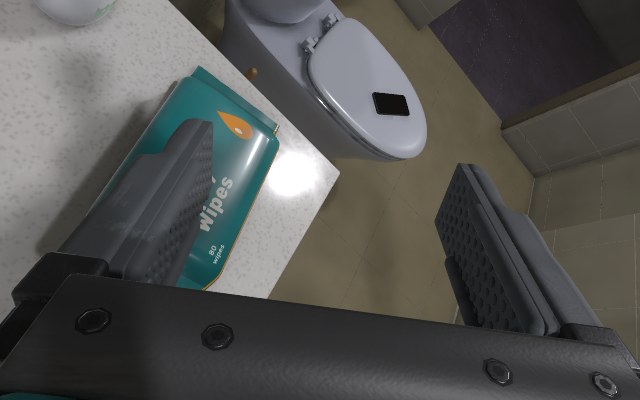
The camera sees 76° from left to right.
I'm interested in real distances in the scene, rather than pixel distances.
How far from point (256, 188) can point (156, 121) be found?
0.101 m

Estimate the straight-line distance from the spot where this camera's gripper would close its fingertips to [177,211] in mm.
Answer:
66

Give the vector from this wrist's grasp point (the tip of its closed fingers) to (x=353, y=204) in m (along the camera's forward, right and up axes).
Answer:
(1.559, 0.137, -0.028)

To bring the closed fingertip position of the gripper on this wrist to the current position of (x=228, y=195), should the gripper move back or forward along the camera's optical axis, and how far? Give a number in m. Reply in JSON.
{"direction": "forward", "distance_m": 0.196}

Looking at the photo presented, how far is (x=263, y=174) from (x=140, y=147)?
0.358ft

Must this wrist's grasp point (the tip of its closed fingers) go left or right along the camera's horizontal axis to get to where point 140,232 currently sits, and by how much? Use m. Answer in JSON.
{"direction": "left", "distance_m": 0.044}

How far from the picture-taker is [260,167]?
37.9 cm

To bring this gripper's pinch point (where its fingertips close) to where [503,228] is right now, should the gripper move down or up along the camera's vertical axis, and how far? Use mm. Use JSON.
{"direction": "down", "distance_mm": 18}

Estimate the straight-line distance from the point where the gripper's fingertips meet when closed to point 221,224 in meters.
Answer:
0.207

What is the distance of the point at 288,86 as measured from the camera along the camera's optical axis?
3.863 ft

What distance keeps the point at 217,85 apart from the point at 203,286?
19.9cm

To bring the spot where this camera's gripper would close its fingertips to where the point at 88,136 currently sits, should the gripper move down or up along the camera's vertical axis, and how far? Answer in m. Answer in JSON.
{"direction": "up", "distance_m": 0.044}

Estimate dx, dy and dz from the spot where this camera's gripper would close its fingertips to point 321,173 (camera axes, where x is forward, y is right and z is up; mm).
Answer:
(336, -3, 22)

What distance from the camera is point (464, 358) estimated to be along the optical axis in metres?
0.064

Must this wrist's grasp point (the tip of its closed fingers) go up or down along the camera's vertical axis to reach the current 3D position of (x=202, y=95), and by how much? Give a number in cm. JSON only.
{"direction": "up", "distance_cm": 8.3}

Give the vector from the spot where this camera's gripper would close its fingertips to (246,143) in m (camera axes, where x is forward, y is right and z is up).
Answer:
(0.221, -0.072, 0.043)

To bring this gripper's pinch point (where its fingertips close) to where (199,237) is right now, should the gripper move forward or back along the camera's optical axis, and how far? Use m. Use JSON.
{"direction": "forward", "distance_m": 0.171}

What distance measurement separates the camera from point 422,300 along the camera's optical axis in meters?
1.808

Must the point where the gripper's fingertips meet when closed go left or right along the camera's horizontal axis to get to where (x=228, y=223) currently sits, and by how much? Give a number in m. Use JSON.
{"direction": "left", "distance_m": 0.082}

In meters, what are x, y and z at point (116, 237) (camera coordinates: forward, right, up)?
(0.086, -0.043, -0.008)
